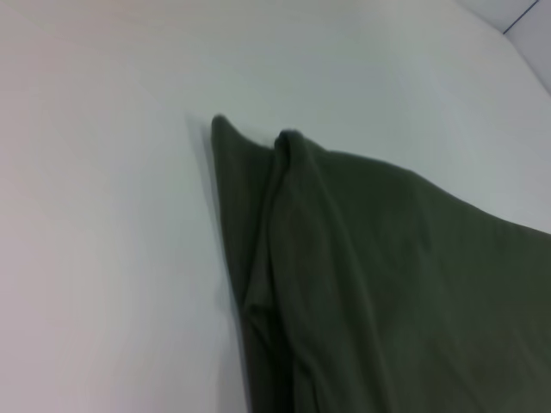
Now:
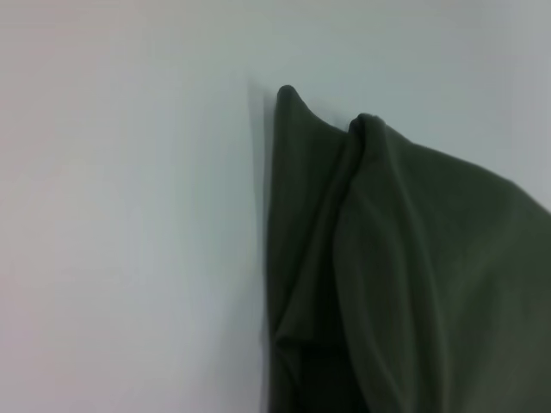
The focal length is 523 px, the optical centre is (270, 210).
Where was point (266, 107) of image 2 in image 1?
[203, 136]
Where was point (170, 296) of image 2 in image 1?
[147, 287]
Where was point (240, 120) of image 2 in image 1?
[183, 147]
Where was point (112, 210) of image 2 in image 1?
[88, 223]
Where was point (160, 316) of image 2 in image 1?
[141, 302]
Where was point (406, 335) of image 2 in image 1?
[345, 292]
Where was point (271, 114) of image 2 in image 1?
[209, 140]
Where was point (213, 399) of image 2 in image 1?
[196, 364]
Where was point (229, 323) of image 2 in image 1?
[199, 305]
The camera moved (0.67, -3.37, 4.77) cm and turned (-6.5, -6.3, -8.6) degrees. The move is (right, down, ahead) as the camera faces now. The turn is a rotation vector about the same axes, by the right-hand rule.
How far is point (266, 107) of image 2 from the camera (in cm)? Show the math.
Match in image 1: (203, 136)
Lens distortion: small
Without the rotation = (203, 136) rotated by (6.5, 6.3, 8.6) degrees = (276, 70)
Parallax in y = 70 − 107 = -37 px
Pixels from centre = 70 − 210 = -140 px
Depth = (focal length × move down − pixels from centre × move ahead) ÷ parallax = (523 × (-3.37) − (-140) × 4.77) ÷ (-37) = (-1762.51 − (-667.8)) ÷ (-37) = -1094.71 ÷ (-37) = 29.6 cm
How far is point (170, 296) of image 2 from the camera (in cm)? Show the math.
Match in image 1: (147, 287)
Lens distortion: small
Without the rotation = (147, 287) rotated by (6.5, 6.3, 8.6) degrees = (202, 212)
Parallax in y = 212 − 296 = -84 px
Pixels from centre = 212 − 210 = 2 px
Depth = (focal length × move down − pixels from centre × move ahead) ÷ parallax = (523 × (-3.37) − 2 × 4.77) ÷ (-84) = (-1762.51 − 9.54) ÷ (-84) = -1772.05 ÷ (-84) = 21.1 cm
